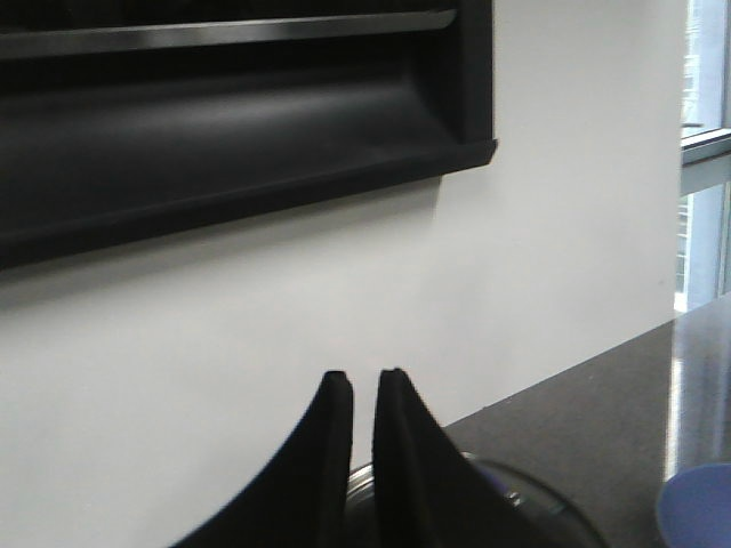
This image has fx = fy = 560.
1. I'd like the distance from the camera to the spot at pixel (490,357).
Roughly 643 millimeters.
2. How much extra distance from the camera does the spot at pixel (546,336) have compared with the spot at pixel (161,50)?
Roughly 325 millimeters.
3. Distance, the spot at pixel (635,402) to the spot at pixel (560,163)?
Roughly 284 millimeters.
4. Report the depth value at the spot at pixel (154,525).
Roughly 478 millimeters.
